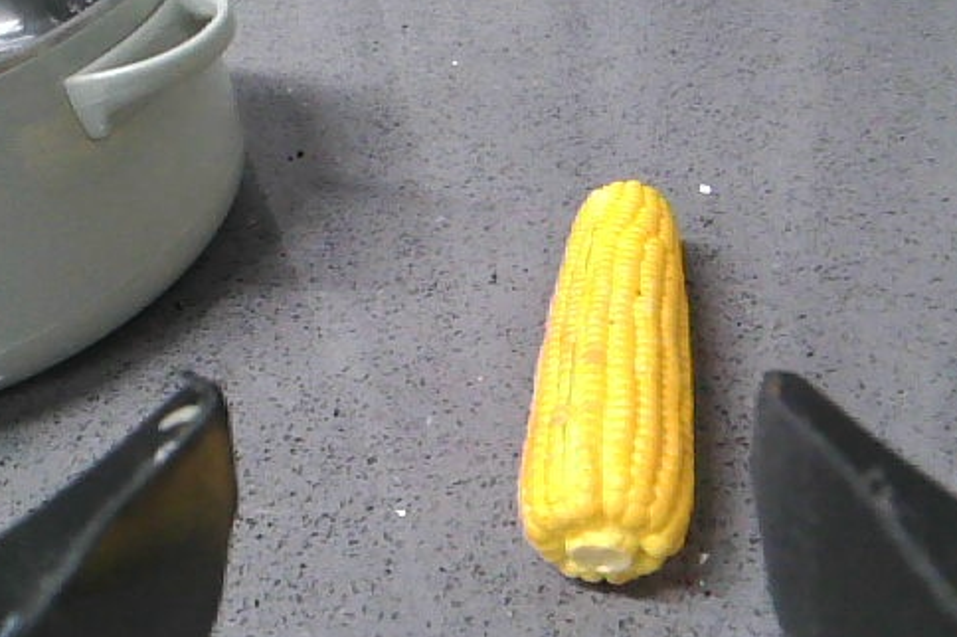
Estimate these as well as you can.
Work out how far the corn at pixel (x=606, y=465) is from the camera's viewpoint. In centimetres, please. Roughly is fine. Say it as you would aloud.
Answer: Twenty-seven centimetres
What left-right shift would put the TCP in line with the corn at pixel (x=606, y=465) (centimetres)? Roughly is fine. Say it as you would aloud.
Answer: Right by three centimetres
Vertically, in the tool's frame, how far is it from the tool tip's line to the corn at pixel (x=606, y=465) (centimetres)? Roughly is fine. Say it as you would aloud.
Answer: Down by ten centimetres
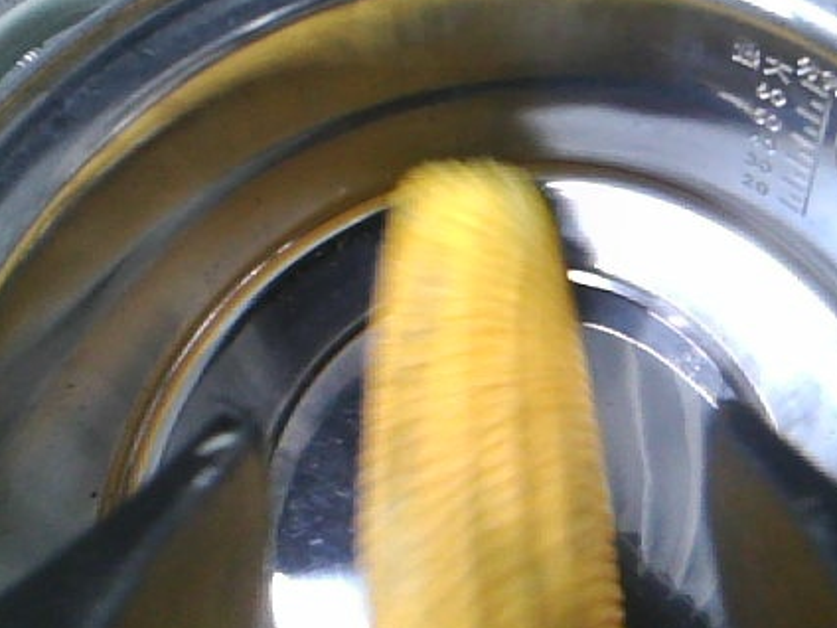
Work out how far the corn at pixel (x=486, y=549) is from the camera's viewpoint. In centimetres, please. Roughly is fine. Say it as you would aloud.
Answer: Seventeen centimetres
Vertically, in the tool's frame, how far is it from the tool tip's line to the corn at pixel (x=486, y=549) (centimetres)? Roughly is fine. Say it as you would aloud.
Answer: Down by five centimetres
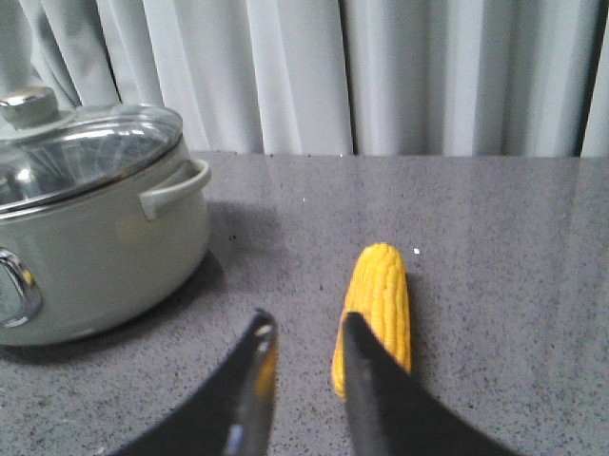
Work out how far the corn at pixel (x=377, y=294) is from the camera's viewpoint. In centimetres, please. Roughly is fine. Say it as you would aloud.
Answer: Thirty-four centimetres
